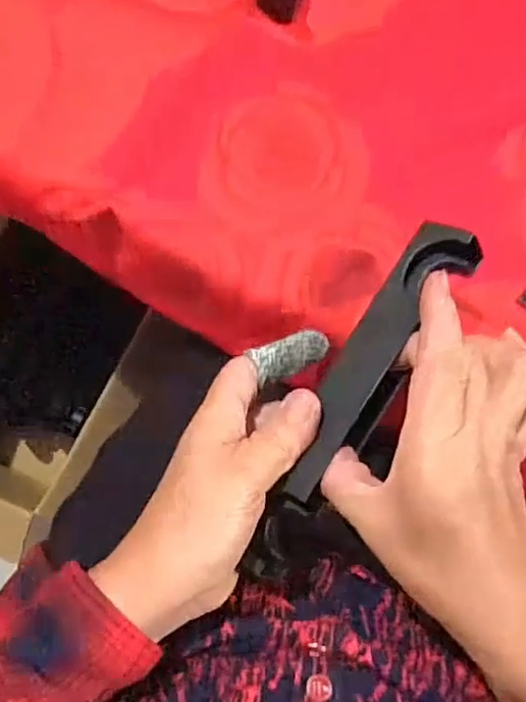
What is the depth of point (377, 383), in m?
0.30
